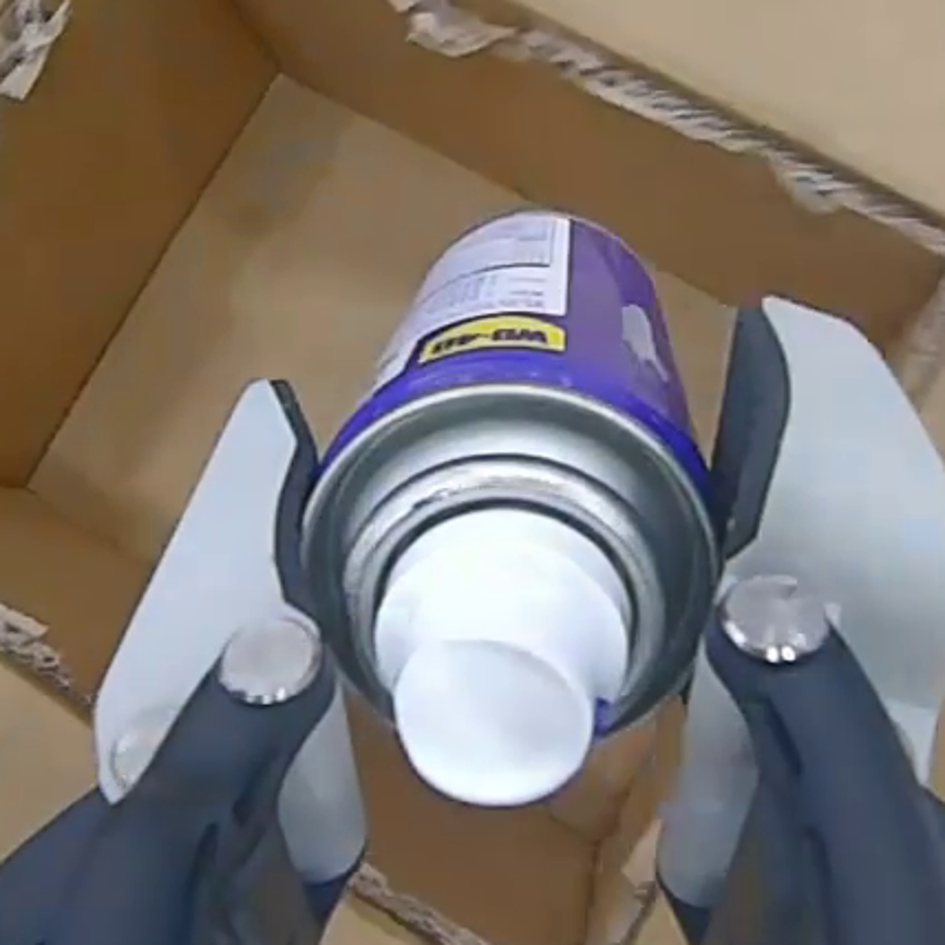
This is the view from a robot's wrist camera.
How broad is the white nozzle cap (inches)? approx. 0.8 inches
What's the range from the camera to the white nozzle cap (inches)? approx. 3.4 inches
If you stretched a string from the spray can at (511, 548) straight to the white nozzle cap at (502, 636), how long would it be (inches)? approx. 0.3 inches
